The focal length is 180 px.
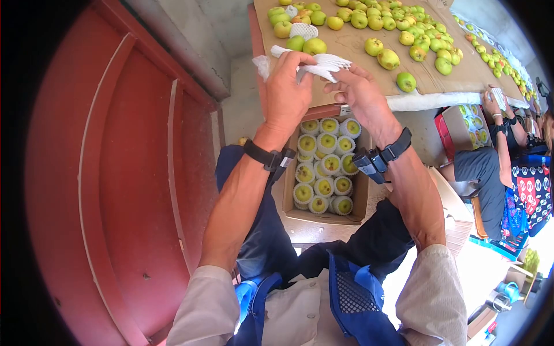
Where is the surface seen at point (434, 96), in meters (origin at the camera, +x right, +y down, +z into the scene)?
(0.438, -0.255, 0.377)

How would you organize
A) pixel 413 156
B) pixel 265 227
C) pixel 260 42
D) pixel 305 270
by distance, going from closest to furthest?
1. pixel 413 156
2. pixel 265 227
3. pixel 305 270
4. pixel 260 42

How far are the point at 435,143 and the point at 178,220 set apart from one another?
123.8cm

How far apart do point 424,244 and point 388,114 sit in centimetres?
24.1

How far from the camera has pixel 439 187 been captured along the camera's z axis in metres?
0.54

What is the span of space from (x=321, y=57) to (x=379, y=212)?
0.36 metres

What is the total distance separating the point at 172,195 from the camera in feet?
1.43

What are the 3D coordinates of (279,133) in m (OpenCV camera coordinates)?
(-0.023, -0.071, 0.272)

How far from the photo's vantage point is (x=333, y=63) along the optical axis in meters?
0.25

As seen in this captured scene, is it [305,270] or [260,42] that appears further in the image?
[260,42]

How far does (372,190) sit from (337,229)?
240mm

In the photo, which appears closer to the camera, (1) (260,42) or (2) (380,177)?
(2) (380,177)

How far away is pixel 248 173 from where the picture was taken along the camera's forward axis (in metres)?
0.28

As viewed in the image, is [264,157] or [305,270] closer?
[264,157]

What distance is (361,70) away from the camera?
0.26 metres

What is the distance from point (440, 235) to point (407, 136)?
0.20m

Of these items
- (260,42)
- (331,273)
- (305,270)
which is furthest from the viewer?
(260,42)

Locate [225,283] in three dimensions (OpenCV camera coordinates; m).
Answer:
(-0.109, 0.167, 0.230)

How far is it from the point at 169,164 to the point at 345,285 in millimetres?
561

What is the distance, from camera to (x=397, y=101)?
385mm

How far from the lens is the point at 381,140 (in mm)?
266

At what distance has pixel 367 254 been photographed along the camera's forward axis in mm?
381

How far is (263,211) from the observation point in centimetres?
35.7
